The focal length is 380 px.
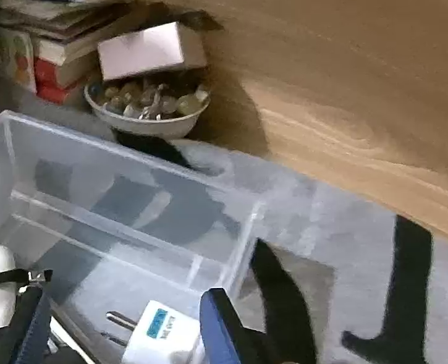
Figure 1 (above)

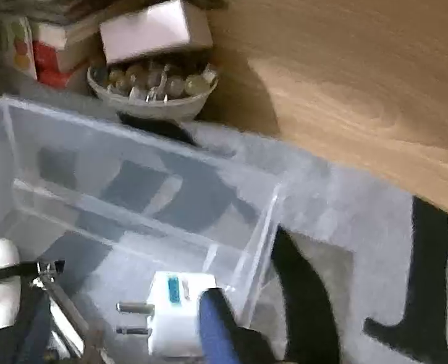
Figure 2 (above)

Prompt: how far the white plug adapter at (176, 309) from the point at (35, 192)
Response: about 13.1 cm

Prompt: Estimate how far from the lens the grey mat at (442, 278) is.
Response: about 25.1 cm

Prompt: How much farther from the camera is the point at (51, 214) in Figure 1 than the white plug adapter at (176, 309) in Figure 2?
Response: 8.2 cm

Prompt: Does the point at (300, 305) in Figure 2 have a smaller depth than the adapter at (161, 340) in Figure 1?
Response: nope

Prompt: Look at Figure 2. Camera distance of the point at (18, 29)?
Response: about 25.4 cm

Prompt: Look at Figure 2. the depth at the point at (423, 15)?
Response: about 25.6 cm

